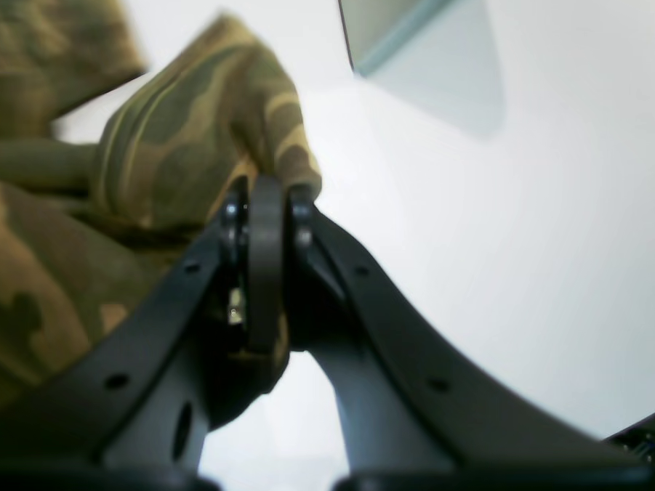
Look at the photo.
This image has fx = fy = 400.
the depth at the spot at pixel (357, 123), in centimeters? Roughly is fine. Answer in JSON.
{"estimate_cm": 36}

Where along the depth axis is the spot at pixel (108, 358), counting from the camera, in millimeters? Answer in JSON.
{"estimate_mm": 58}

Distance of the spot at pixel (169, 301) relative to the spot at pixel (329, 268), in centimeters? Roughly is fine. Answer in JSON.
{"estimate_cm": 3}

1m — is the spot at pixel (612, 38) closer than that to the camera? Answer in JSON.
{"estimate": true}

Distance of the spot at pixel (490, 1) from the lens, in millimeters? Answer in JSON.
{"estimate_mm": 467}

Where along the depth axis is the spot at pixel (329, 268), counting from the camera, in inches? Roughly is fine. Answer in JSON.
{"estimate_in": 3}

